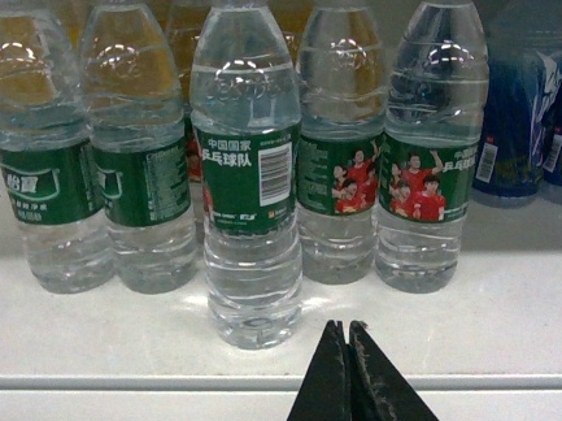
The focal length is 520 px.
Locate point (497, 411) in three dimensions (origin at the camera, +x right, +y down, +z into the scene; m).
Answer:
(0.131, 0.121, 0.306)

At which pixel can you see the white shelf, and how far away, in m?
(514, 328), 0.345 m

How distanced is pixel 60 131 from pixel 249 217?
0.145 meters

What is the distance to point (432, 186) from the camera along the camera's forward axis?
1.089 ft

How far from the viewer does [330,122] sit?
0.328 m

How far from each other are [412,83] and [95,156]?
0.207 metres

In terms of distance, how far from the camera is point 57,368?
321 millimetres

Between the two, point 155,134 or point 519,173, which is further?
point 519,173

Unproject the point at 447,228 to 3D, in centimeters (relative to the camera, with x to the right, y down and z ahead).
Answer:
(11.3, 1.2, 34.9)

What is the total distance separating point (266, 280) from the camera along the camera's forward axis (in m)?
0.306

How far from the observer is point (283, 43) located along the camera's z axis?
0.879 ft

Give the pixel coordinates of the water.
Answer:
(248, 157)

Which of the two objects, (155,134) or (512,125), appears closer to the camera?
(155,134)

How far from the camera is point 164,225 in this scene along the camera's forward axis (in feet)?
1.169

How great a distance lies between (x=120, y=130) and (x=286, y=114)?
0.117 metres

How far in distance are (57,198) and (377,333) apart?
231 millimetres

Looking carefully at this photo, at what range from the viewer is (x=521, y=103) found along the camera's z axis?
0.446m

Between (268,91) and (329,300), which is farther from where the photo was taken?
(329,300)

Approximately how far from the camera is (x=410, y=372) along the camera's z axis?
31.3 centimetres
